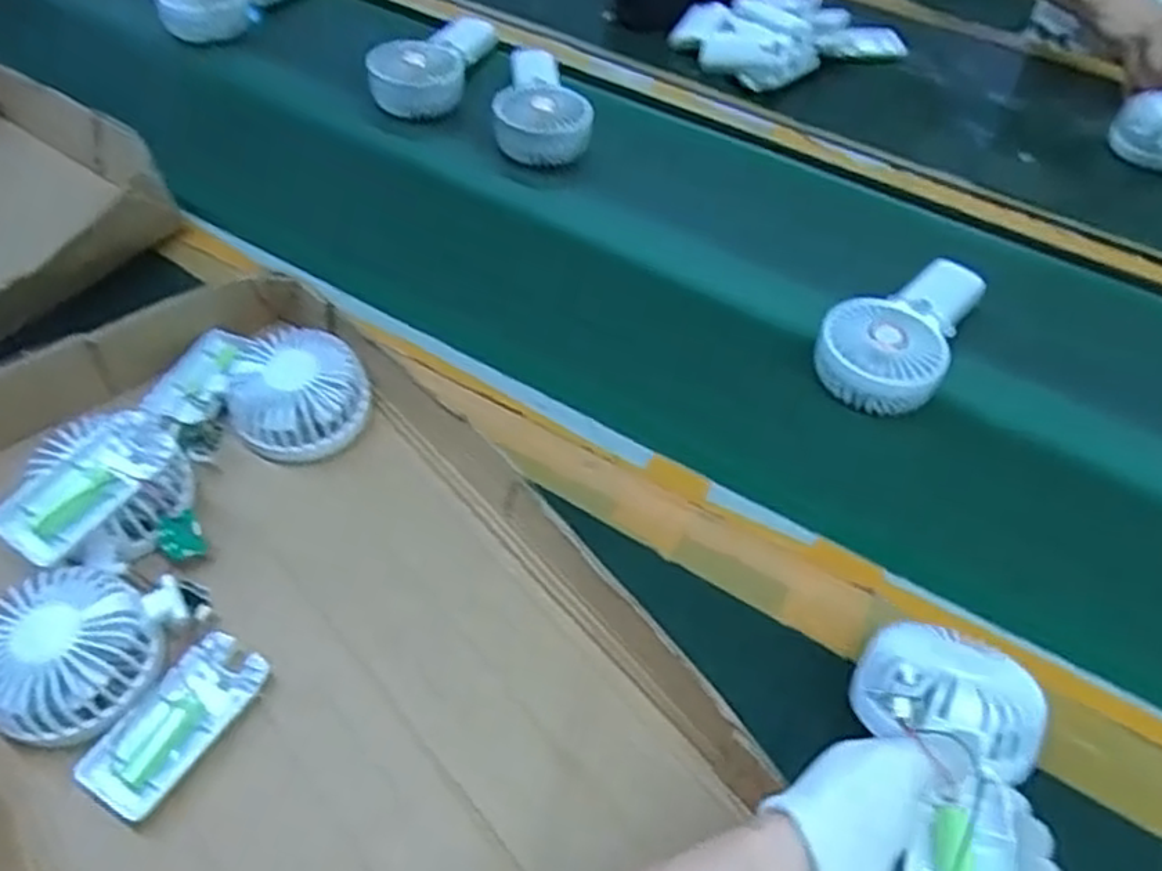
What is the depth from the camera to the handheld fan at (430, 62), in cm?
90.6
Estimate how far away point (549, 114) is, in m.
0.85
